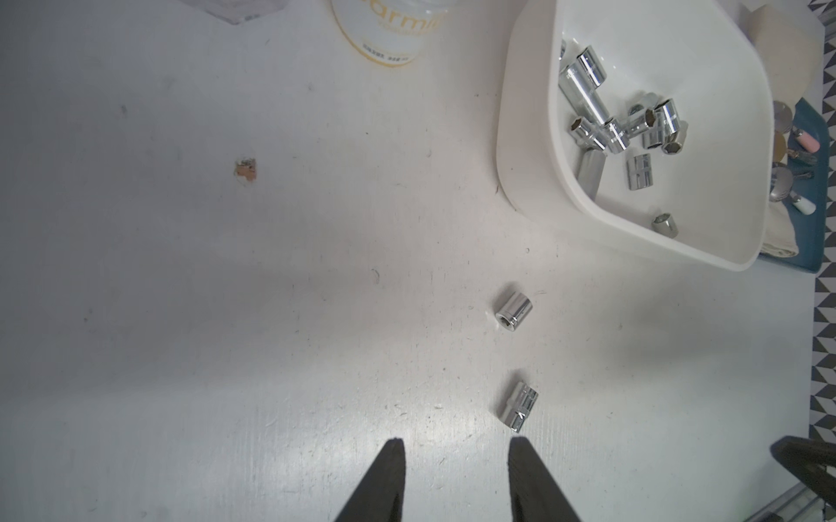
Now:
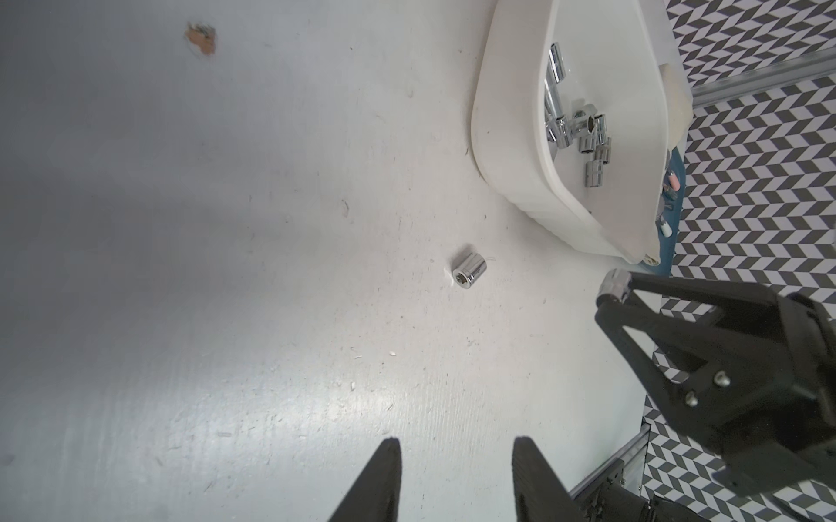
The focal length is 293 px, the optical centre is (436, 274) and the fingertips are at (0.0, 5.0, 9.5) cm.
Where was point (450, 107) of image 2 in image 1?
[472, 152]
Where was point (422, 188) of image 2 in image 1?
[450, 238]
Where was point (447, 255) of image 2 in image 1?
[488, 299]
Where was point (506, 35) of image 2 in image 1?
[516, 66]
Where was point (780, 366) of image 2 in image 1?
out of view
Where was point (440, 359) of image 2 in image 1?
[493, 407]
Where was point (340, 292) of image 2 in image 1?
[378, 354]
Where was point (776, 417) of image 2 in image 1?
out of view
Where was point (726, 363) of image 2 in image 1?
out of view
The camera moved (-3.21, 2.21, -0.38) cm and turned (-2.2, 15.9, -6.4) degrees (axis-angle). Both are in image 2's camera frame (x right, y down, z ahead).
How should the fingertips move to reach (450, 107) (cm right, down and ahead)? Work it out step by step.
In image 1: (472, 152)
Lens distortion: small
Corrected for the turn = (472, 152) rotated by (2.2, -15.9, 6.4) degrees = (405, 139)
Disparity in x = 405 - 450 = -45 px
Pixels from centre = 405 - 436 = -31 px
Depth = (focal length * move right - pixels from centre * move ahead) / disparity = (293 * (-3.21) - (-31) * (-0.38)) / (-45) = (-940.53 - 11.78) / (-45) = -952.31 / (-45) = 21.2 cm
Right of the camera: about 1.0 cm
Down from the camera: about -11.4 cm
Offset = (right, down, depth) - fingertips = (1.0, -11.4, 21.2) - (0.0, 5.0, 9.5) = (1.0, -16.4, 11.7) cm
Is that point where the fingertips would close? no
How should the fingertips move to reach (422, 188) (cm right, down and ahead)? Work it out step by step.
In image 1: (450, 238)
Lens distortion: small
Corrected for the turn = (450, 238) rotated by (2.2, -15.9, 6.4) degrees = (372, 223)
Disparity in x = 372 - 422 = -50 px
Pixels from centre = 372 - 436 = -64 px
Depth = (focal length * move right - pixels from centre * move ahead) / disparity = (293 * (-3.21) - (-64) * (-0.38)) / (-50) = (-940.53 - 24.32) / (-50) = -964.85 / (-50) = 19.3 cm
Right of the camera: about -0.9 cm
Down from the camera: about -5.3 cm
Offset = (right, down, depth) - fingertips = (-0.9, -5.3, 19.3) - (0.0, 5.0, 9.5) = (-0.9, -10.3, 9.8) cm
Is that point where the fingertips would close? no
